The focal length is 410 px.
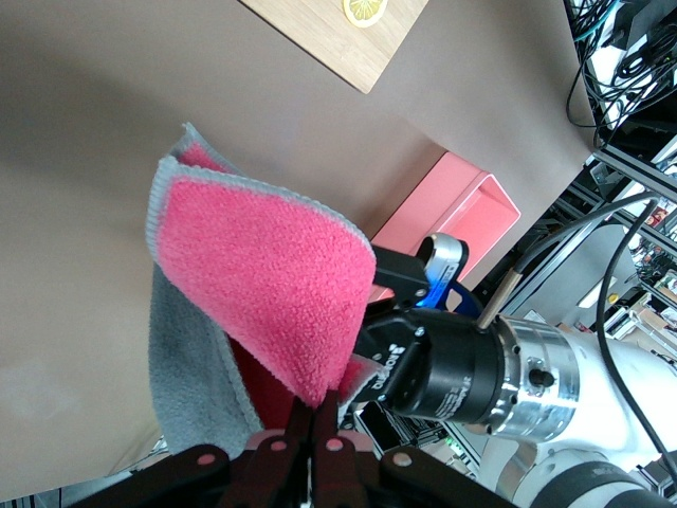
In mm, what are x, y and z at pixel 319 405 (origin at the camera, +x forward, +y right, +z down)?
(145, -8, 52)

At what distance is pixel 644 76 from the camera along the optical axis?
103.9 cm

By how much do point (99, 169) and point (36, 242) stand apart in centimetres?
11.2

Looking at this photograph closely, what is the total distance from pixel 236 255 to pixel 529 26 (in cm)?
75.2

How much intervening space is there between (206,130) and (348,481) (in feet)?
1.52

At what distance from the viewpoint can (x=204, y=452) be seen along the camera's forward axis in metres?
0.11

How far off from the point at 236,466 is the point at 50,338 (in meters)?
0.56

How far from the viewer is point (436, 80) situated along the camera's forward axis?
63.9 centimetres

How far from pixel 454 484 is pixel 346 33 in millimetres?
510

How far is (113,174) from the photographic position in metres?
0.45

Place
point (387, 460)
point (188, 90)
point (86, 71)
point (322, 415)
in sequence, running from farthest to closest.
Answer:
point (188, 90) > point (86, 71) > point (322, 415) > point (387, 460)

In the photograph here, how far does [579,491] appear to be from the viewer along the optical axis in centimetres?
26.7

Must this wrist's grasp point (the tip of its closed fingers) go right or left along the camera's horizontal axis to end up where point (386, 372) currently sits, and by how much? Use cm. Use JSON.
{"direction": "right", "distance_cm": 4.0}

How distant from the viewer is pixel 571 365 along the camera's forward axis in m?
0.28

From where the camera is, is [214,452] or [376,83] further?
[376,83]

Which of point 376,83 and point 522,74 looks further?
point 522,74

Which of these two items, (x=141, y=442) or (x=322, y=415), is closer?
(x=322, y=415)

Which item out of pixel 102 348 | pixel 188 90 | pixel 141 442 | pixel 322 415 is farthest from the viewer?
pixel 141 442

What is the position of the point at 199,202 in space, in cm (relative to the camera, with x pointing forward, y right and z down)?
(13.9, -4.8, -1.9)

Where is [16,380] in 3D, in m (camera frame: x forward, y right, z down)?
(0.559, -0.448, 0.168)

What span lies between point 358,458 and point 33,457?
81.8cm

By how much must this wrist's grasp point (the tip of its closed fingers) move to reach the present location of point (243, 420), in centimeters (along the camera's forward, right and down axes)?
(0.9, -3.1, 0.6)

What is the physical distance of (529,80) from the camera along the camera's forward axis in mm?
779

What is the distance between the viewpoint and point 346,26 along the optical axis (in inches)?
19.13

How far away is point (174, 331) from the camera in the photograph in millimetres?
180

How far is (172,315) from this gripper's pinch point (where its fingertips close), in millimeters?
77

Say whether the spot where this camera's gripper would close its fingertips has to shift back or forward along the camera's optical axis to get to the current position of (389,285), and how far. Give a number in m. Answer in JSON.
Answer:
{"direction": "forward", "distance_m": 0.086}
